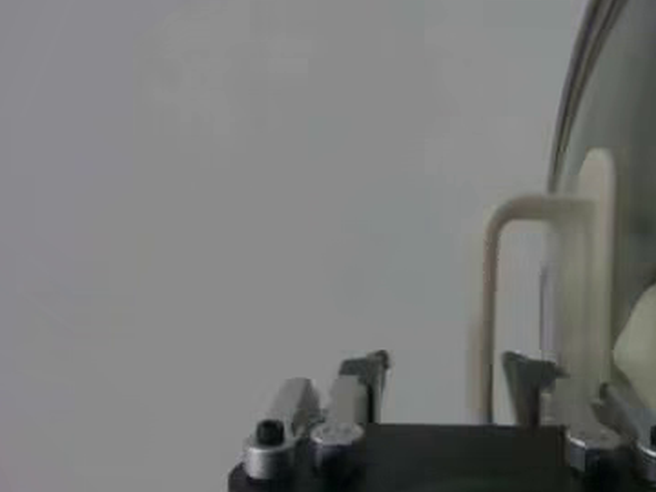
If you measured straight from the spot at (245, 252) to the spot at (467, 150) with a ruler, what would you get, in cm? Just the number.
21.5
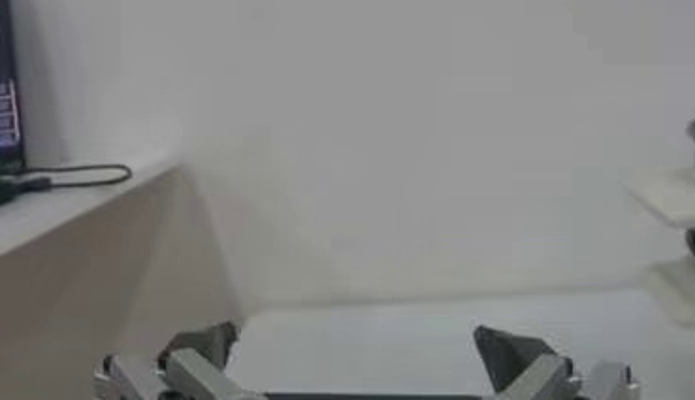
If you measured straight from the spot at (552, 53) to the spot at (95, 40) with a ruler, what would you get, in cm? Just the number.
51.9
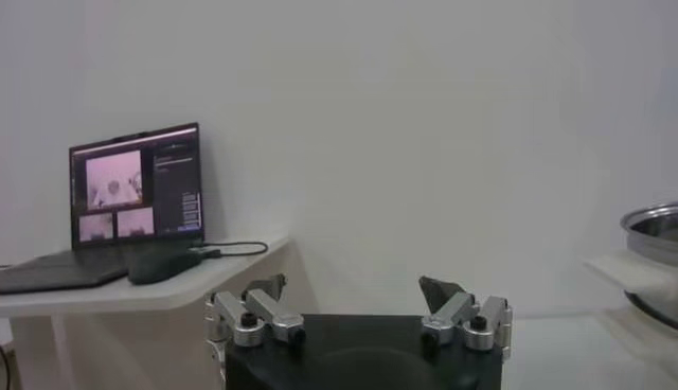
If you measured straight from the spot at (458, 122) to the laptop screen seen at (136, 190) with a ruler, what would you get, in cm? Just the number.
67.7
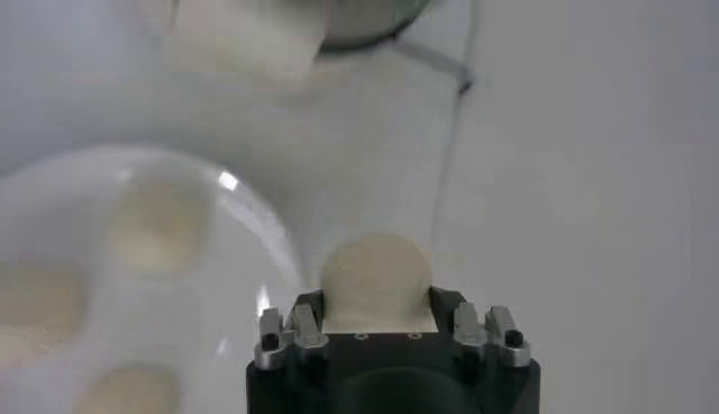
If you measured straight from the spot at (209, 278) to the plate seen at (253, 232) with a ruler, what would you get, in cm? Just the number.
6.5
